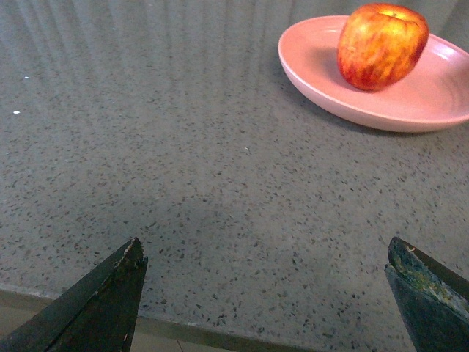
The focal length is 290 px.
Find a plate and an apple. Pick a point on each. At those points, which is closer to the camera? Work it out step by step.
Plate: at (429, 100), depth ~ 27.0 cm
Apple: at (383, 38), depth ~ 22.8 cm
Comparison: 22.8 < 27.0
Closer to the camera: apple
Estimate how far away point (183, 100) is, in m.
0.259
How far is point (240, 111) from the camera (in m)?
0.251
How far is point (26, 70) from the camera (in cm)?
28.4
